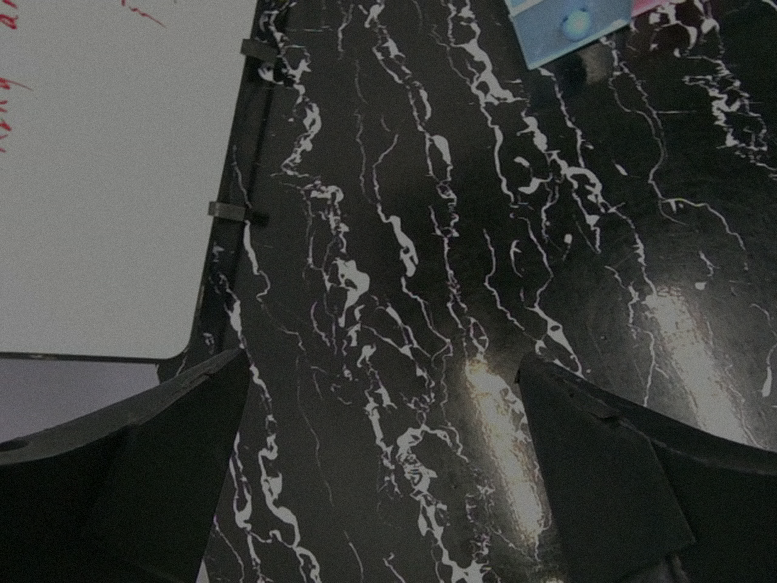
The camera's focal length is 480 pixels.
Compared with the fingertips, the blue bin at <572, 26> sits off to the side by 12.0 cm to the right.
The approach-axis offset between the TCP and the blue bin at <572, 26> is 25.4 cm.
